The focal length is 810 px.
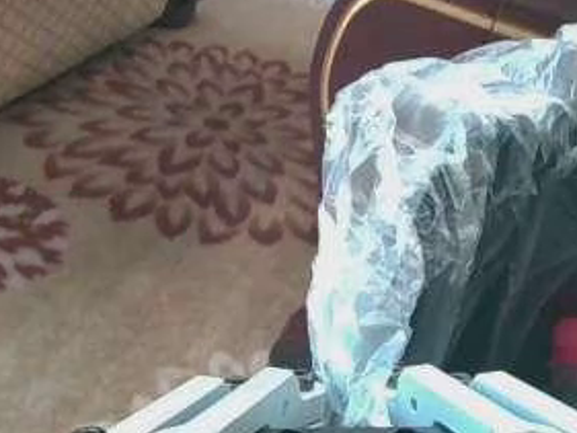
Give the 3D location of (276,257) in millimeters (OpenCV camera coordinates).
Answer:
(-14, 48, 963)

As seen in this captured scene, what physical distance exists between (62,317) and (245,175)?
370 mm

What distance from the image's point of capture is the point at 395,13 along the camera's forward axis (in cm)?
58.4

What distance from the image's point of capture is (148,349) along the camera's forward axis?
31.33 inches

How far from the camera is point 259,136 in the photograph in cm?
119.3

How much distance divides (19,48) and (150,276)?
13.29 inches

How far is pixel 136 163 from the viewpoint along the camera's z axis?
1062 millimetres

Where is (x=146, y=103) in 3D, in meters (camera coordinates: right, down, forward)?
(-0.211, -0.168, 1.199)

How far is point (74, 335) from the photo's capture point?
78.9cm

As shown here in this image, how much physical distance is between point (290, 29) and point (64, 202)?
0.74 m

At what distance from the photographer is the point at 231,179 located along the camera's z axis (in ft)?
3.55

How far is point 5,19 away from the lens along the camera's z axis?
3.034 feet

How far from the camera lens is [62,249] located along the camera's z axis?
89.0cm

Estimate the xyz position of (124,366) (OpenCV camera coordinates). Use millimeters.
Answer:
(-155, 141, 774)

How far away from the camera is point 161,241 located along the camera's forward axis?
0.94m
